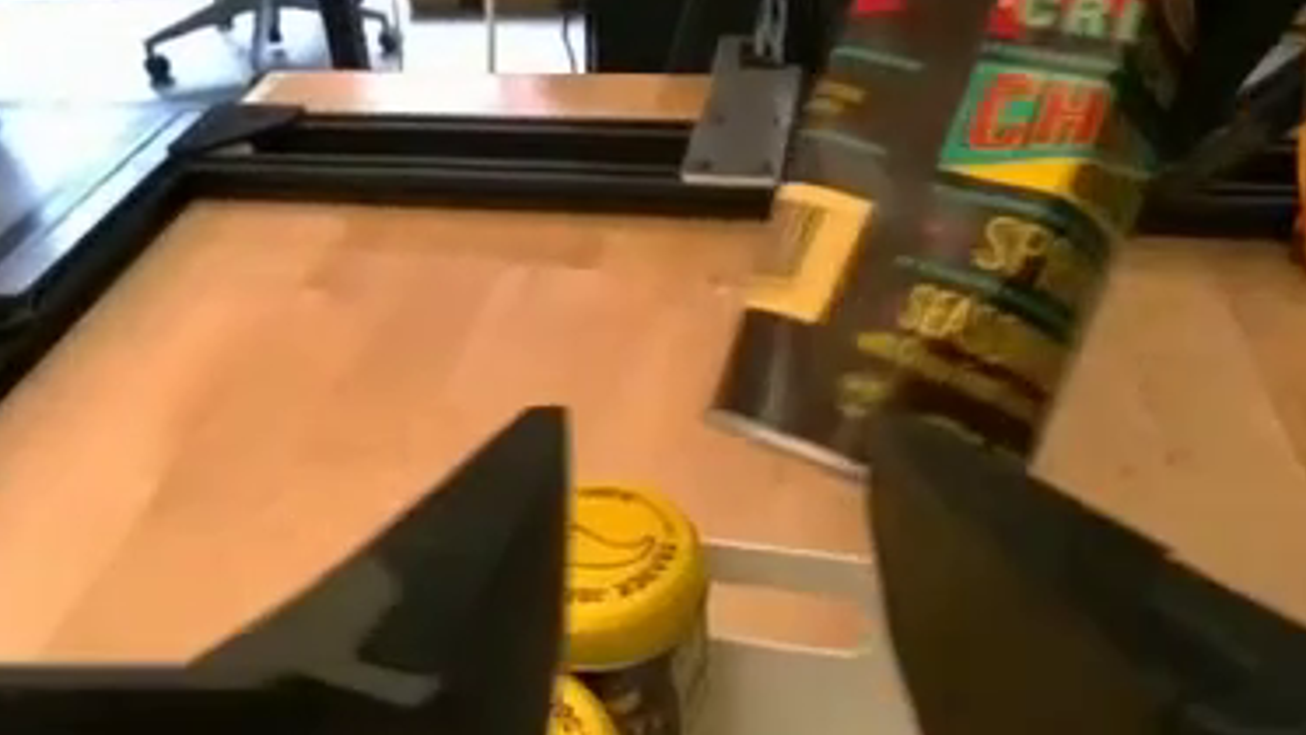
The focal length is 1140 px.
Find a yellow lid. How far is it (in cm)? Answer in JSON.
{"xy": [635, 547], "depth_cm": 24.7}
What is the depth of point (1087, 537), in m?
0.08
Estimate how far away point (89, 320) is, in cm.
54.2
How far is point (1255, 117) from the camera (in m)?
0.50
